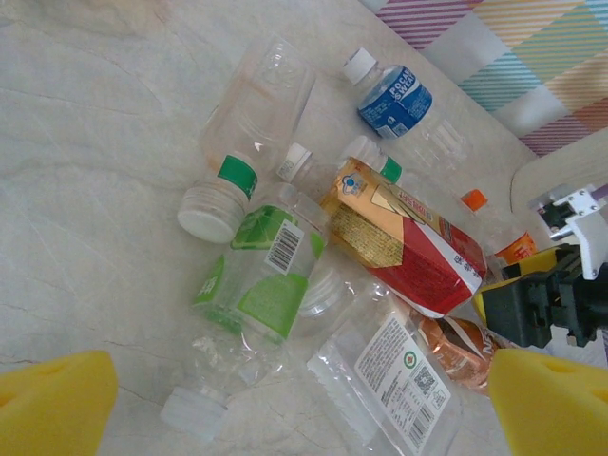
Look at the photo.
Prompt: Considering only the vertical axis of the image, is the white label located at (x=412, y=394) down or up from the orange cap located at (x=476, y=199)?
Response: Down.

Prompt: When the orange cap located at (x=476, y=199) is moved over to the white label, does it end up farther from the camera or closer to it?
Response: Closer.

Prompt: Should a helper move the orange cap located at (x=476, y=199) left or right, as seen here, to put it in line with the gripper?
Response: Left.

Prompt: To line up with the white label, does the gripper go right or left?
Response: Right.

